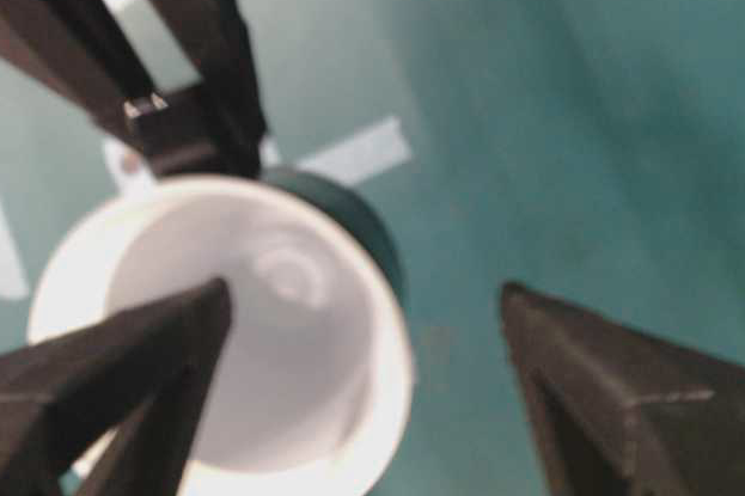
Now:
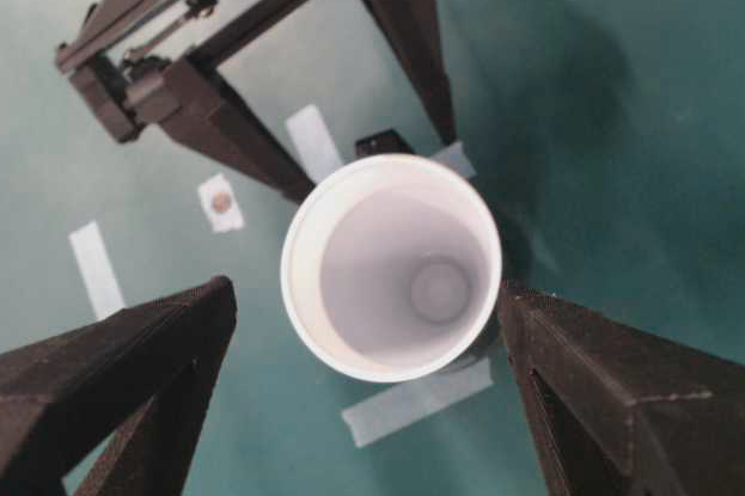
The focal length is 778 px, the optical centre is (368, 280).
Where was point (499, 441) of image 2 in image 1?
[416, 441]
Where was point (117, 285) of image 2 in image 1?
[14, 248]
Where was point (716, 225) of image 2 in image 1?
[653, 234]
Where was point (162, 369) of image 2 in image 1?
on the gripper
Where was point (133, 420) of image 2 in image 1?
on the gripper
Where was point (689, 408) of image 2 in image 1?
on the gripper
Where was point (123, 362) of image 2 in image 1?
on the gripper
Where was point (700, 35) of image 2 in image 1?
[655, 26]
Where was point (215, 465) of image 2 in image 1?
hidden
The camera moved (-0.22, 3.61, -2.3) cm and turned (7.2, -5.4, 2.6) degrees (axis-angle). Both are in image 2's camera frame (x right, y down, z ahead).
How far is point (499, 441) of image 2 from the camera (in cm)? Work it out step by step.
Match in image 1: (416, 441)
Lens distortion: small
Without the rotation = (416, 441) rotated by (-7.2, 5.4, -2.6) degrees = (503, 544)
Shift in y = 544 - 441 = 103 px
Pixels from centre = 544 - 280 = 264 px
Depth = (focal length * move down - pixels from centre * move ahead) / shift = (778 * 3.61 - 264 * (-2.3)) / 103 = (2808.58 - (-607.2)) / 103 = 3415.78 / 103 = 33.2 cm
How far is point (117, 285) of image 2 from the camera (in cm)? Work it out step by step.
Match in image 1: (14, 248)
Lens distortion: small
Without the rotation = (14, 248) rotated by (-7.2, 5.4, -2.6) degrees = (99, 359)
Shift in y = 359 - 285 = 74 px
Pixels from centre = 359 - 280 = 79 px
Depth = (focal length * move down - pixels from centre * move ahead) / shift = (778 * 3.61 - 79 * (-2.3)) / 74 = (2808.58 - (-181.7)) / 74 = 2990.28 / 74 = 40.4 cm
